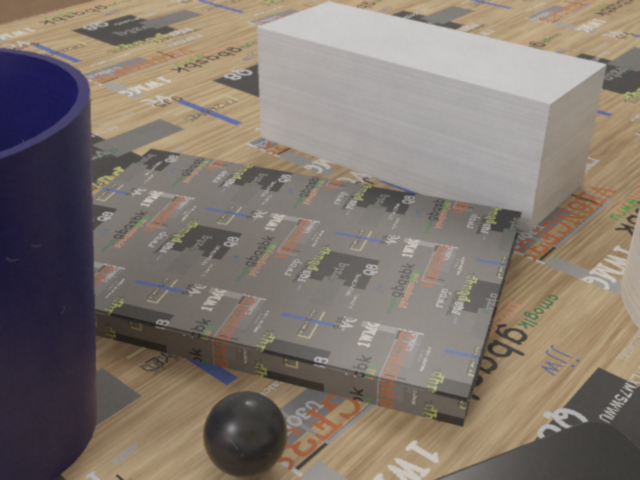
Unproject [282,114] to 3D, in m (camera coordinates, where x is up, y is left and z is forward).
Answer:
(0.068, 0.020, 0.446)

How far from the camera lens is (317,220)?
0.362 meters

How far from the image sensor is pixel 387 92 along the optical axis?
39.5 cm

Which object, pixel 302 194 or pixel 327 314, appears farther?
pixel 302 194

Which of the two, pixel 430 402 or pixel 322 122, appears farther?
pixel 322 122

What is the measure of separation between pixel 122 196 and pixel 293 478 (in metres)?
0.178

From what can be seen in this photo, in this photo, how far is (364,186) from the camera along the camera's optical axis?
389 millimetres

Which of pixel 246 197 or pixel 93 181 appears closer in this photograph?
pixel 246 197

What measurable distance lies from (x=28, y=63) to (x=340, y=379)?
142mm

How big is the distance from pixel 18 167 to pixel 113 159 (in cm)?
25.6

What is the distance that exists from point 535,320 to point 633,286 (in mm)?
40

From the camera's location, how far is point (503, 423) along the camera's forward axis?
0.897 feet

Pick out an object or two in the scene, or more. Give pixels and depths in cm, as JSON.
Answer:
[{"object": "block", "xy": [430, 107], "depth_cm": 38.3}]

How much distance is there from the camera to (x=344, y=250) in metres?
0.341

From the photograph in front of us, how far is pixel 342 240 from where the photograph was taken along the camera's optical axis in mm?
348

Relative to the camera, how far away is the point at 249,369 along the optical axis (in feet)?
0.959

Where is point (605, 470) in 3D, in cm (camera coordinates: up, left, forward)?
(-6.9, -8.6, 24.6)

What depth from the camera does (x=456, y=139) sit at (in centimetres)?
38.1
